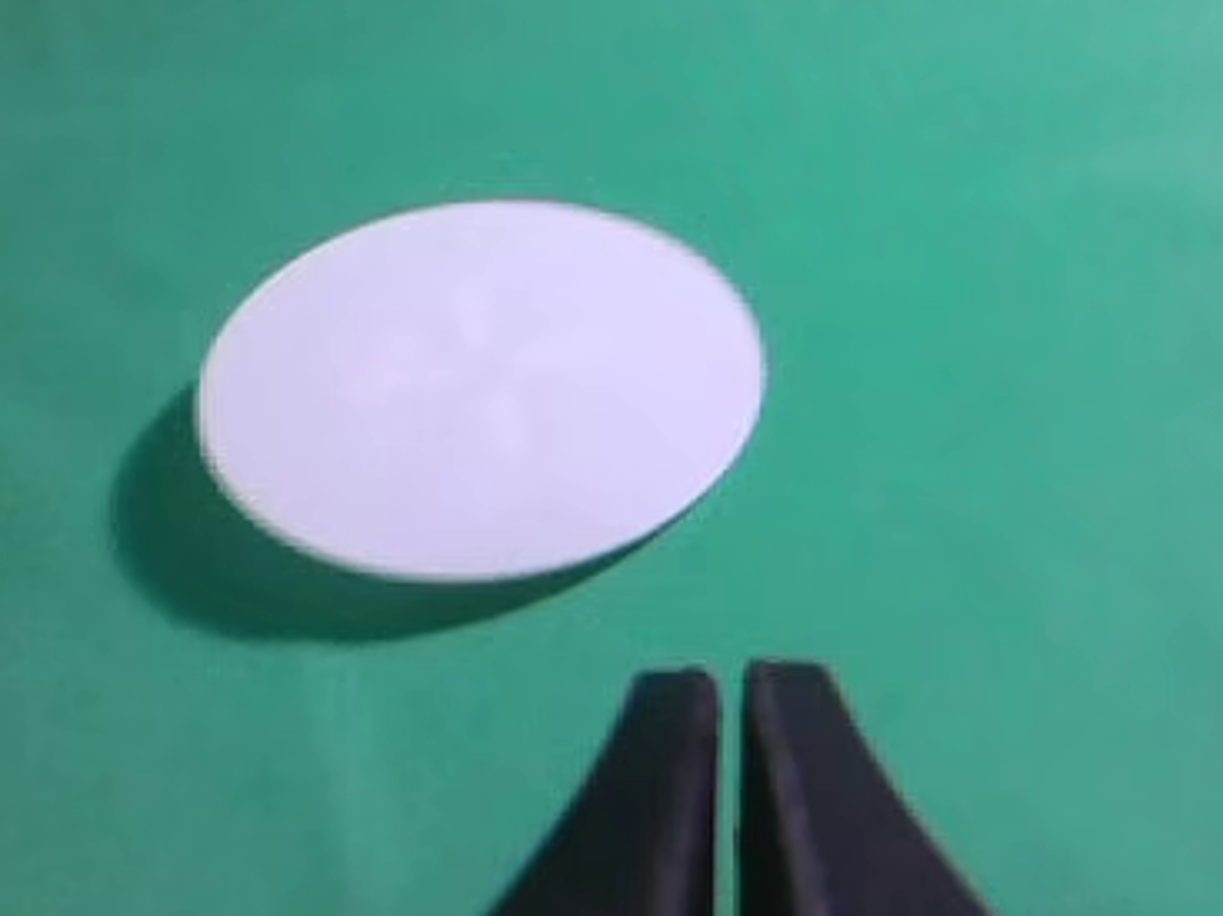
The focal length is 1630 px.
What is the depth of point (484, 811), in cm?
27.2
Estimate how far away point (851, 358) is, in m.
0.350
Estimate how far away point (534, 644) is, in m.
0.298
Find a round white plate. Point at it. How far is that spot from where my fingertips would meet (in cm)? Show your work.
Where the fingertips would meet: at (737, 792), depth ≈ 12.0 cm
Round white plate: at (488, 391), depth ≈ 34.5 cm
Forward = object depth - fingertip depth = 34.5 - 12.0 = 22.5 cm
Right of the fingertips ≈ -4.8 cm
Down from the fingertips ≈ -2.5 cm
Distance = sqrt(forward^2 + right^2 + down^2) = sqrt(22.5^2 + (-4.8)^2 + (-2.5)^2) = 23.1 cm
